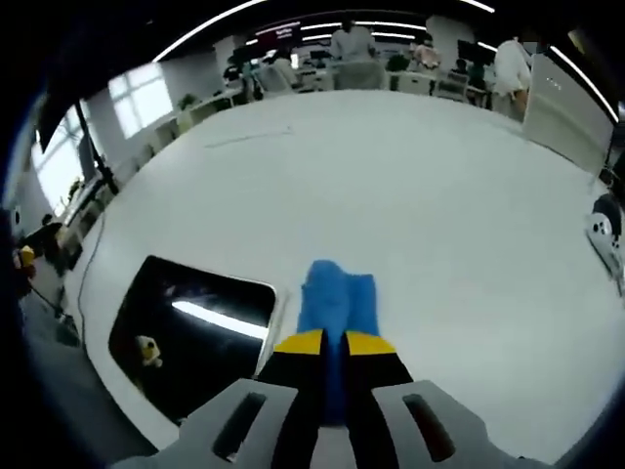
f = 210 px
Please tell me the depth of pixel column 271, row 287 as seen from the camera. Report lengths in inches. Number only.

6.6

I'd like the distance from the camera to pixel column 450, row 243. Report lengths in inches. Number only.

7.1

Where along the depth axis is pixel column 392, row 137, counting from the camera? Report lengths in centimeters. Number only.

36.2

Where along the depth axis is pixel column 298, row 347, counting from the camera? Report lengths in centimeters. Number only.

8.8

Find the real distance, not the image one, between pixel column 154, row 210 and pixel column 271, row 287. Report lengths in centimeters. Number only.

34.1

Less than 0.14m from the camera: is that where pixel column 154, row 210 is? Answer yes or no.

no

